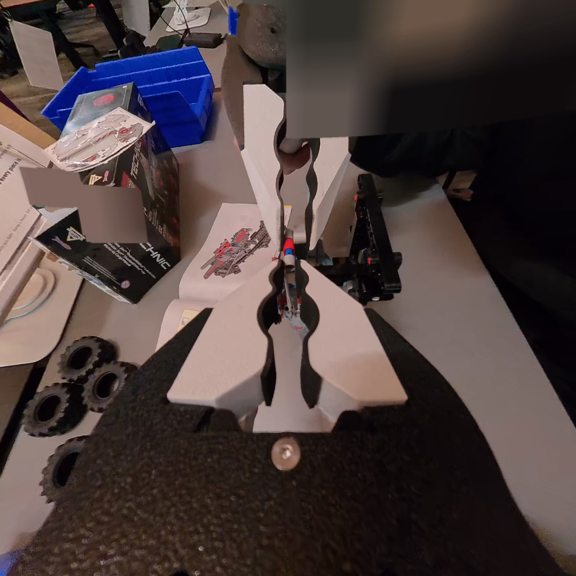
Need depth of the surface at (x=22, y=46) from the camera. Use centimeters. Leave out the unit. 217.7
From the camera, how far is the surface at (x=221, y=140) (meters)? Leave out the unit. 0.530
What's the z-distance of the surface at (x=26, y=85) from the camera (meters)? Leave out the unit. 2.891
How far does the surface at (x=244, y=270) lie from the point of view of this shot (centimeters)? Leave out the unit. 34.0
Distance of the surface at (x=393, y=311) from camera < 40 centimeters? yep
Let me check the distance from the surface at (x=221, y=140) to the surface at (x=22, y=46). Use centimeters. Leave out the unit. 334.0
